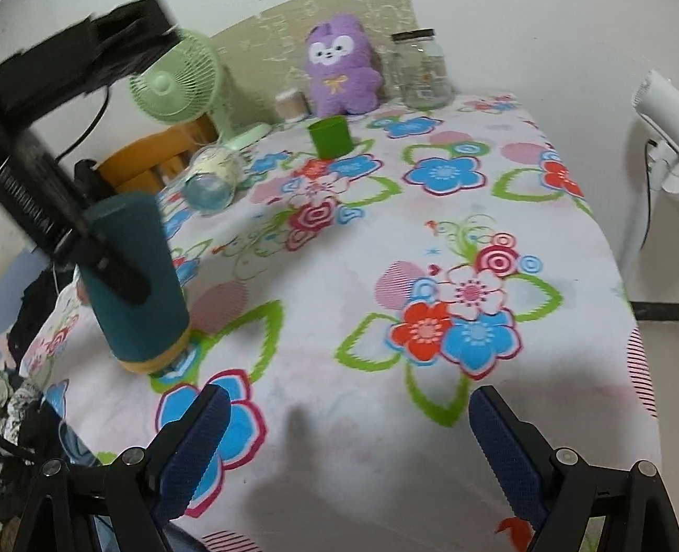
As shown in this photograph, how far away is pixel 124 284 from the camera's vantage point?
14.4 cm

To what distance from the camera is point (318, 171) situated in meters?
0.377

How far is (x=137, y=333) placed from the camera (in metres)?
0.171

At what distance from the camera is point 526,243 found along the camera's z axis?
18.9 centimetres

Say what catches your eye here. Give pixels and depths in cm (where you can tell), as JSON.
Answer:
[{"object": "dark teal cup", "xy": [142, 329], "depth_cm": 17.3}, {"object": "glass cup", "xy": [213, 180]}, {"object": "purple plush", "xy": [341, 67], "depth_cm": 50.7}, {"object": "flowered tablecloth", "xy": [404, 237], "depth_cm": 23.0}, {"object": "green cup", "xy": [331, 137], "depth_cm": 38.2}]

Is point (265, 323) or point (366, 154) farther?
point (366, 154)

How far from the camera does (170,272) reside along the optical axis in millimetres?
188

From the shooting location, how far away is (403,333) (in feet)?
0.551

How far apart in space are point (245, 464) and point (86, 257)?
0.124m

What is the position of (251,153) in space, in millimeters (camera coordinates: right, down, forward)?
(-165, -232, 561)

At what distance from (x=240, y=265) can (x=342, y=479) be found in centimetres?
20.1

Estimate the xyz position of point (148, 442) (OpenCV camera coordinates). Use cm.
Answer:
(-12.3, 10.3, 15.8)

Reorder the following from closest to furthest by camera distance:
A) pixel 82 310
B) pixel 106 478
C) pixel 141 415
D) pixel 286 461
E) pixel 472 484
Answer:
pixel 106 478 < pixel 472 484 < pixel 286 461 < pixel 141 415 < pixel 82 310

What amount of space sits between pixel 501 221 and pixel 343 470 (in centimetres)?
19.5

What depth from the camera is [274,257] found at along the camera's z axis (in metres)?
0.262

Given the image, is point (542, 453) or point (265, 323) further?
point (265, 323)

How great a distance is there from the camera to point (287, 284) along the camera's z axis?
0.755 feet

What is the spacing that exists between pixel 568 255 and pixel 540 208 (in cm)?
5.9
